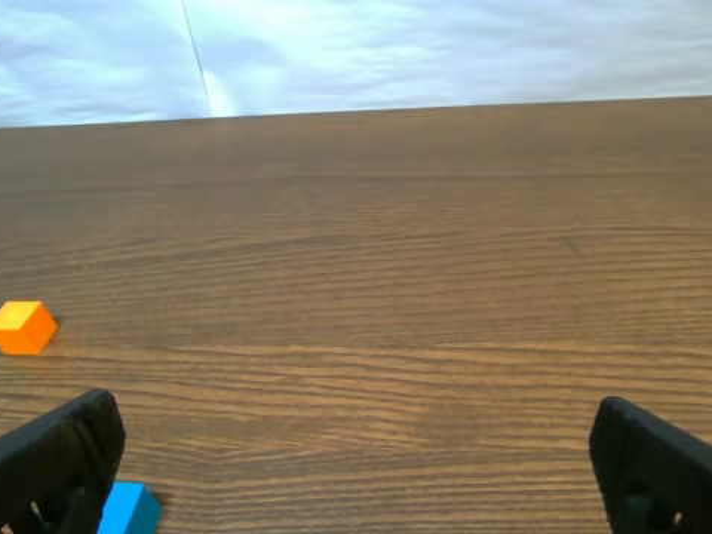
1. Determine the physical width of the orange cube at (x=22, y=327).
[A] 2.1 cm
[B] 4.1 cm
B
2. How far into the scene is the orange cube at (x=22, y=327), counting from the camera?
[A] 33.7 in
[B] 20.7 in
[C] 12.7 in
C
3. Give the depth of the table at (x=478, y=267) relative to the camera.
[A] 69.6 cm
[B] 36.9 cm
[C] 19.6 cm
B
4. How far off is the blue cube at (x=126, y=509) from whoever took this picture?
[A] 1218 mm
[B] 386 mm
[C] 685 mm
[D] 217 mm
D
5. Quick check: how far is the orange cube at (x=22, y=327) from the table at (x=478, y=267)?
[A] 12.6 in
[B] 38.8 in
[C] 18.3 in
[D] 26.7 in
A
